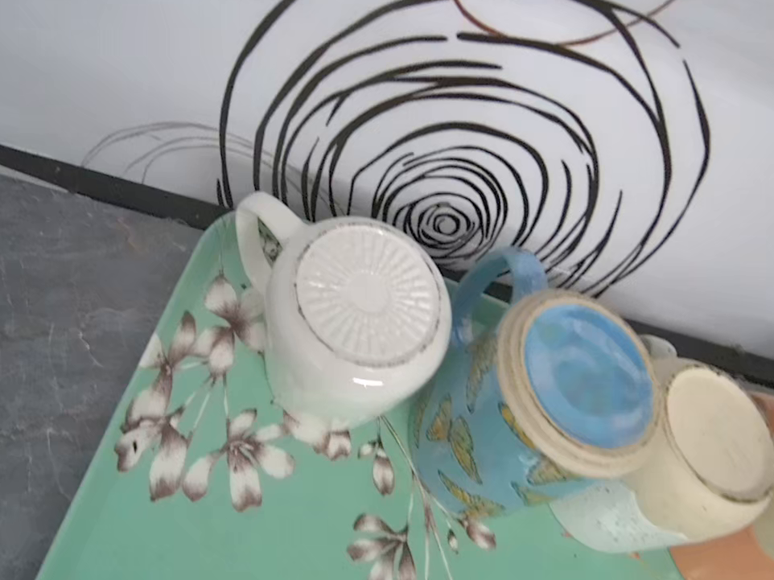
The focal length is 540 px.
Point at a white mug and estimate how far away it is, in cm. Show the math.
Pixel: (356, 304)
Endpoints: (265, 319), (441, 278)
Span in pixels = sqrt((441 - 265)^2 + (319 - 278)^2) = 181 px
True span ≈ 8.9 cm
Distance = focal length * true span / span in pixels = 540 * 8.9 / 181 = 26.6 cm
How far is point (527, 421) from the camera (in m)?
0.223
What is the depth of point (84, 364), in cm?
30.0
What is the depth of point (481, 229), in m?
0.393
